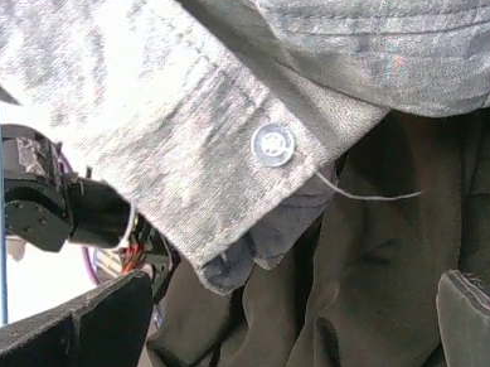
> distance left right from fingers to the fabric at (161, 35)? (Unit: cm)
Left by 3.0 cm.
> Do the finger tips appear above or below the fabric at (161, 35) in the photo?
Below.
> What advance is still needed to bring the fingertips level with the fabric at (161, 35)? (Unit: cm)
2.9 cm.
